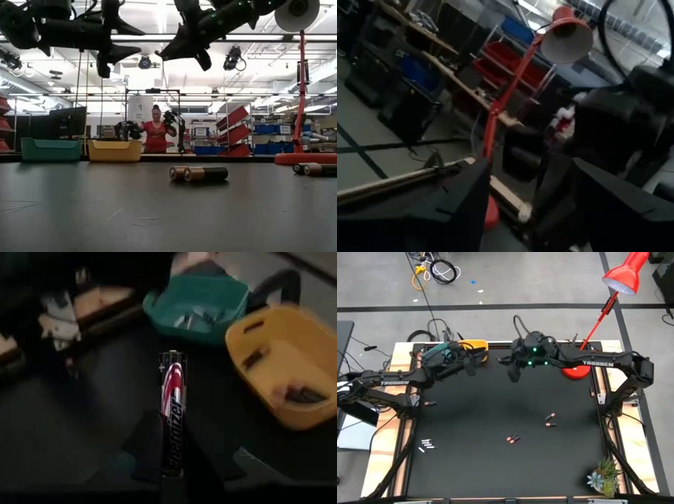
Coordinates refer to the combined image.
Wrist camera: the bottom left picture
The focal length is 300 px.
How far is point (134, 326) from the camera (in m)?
0.558
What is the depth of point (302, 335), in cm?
38.7
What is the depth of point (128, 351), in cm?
51.7
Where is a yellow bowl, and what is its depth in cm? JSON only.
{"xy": [297, 364], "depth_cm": 39.5}
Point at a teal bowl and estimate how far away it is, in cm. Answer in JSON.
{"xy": [201, 304], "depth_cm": 53.0}
